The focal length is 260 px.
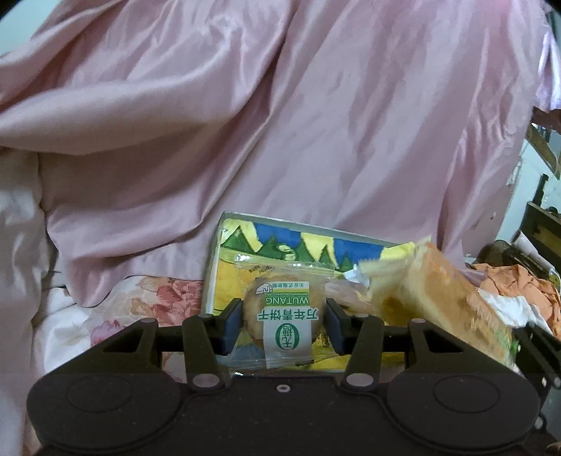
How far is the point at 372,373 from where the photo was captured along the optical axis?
0.199 feet

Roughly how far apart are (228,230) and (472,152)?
0.64 m

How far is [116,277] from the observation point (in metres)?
0.25

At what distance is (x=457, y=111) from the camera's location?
16.20 inches

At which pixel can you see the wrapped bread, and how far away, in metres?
(441, 298), 0.143 metres

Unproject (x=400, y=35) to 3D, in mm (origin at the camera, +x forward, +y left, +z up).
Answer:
(337, -219, 382)

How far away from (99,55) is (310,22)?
0.877 ft

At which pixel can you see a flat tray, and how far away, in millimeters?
[224,259], 314 millimeters

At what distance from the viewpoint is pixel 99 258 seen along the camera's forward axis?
0.23m

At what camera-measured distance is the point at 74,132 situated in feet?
0.44

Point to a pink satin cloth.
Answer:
(280,122)

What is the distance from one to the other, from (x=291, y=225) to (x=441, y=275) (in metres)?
0.27

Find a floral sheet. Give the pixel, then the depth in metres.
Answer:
(147, 301), 0.216 metres

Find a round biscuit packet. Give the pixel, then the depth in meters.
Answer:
(282, 317), 0.129 meters

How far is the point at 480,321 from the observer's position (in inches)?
4.83

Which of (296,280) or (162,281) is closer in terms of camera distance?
(296,280)

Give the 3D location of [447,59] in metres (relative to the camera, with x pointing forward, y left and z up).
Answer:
(0.327, -0.308, 0.341)

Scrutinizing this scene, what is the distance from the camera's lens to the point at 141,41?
0.725 ft

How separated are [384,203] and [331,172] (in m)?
0.13

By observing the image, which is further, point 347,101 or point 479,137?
point 479,137

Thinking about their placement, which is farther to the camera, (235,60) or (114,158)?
(235,60)

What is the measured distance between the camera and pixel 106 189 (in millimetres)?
227
